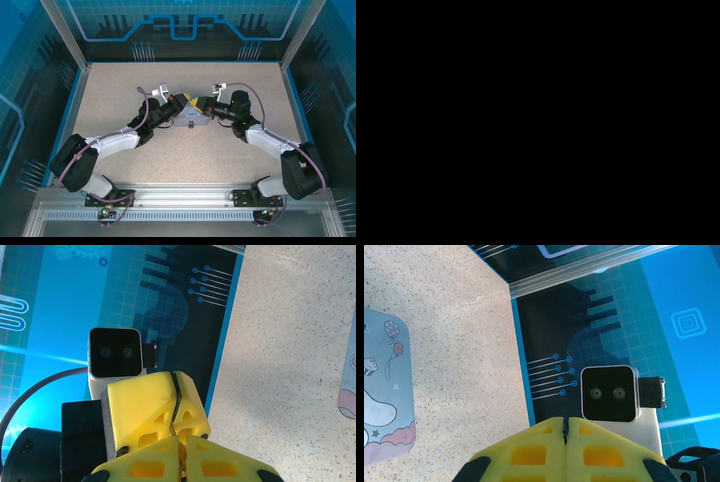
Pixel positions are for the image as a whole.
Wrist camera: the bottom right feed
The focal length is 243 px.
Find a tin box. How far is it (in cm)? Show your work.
Pixel: (382, 399)
Edge pixels: (389, 315), (389, 458)
Span in pixels = 458 − 315 = 143 px
Real span ≈ 12.7 cm
Distance = focal length × real span / span in pixels = 243 × 12.7 / 143 = 21.6 cm
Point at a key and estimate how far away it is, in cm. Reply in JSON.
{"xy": [564, 427], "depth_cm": 8.1}
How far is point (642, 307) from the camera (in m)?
0.70
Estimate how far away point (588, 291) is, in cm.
75.9
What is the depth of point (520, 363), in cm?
69.0
